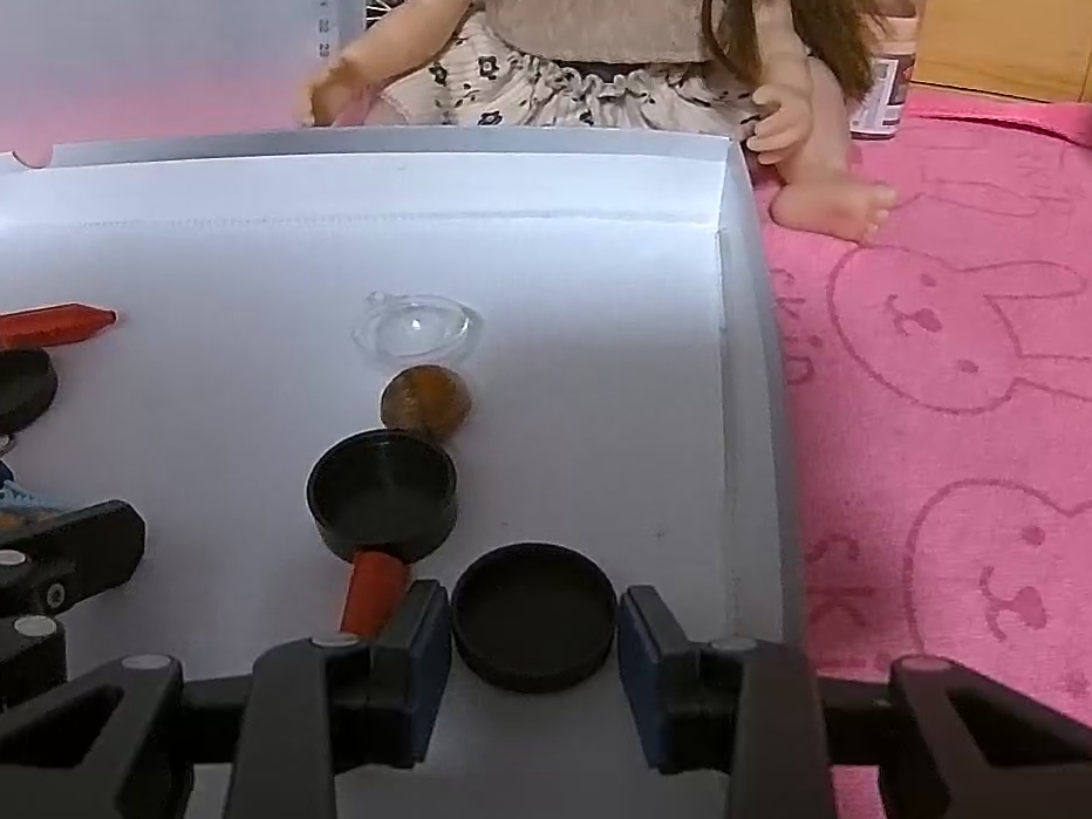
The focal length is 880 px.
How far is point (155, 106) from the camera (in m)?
0.330
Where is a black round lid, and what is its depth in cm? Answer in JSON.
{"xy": [534, 615], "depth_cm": 17.3}
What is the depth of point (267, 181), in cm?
28.5
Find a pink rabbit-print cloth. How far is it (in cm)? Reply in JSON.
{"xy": [1071, 398], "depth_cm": 22.1}
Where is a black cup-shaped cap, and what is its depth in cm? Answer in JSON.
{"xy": [382, 495], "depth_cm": 19.4}
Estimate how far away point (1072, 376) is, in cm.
22.8
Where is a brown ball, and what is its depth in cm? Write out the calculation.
Pixel: (427, 398)
Opposite edges: (386, 388), (469, 413)
Span in the image = √((469 - 386)² + (413 - 388)²) = 87 px
Actual span ≈ 2.1 cm
Distance from the camera = focal length × actual span / span in the image = 880 × 2.1 / 87 = 21.2 cm
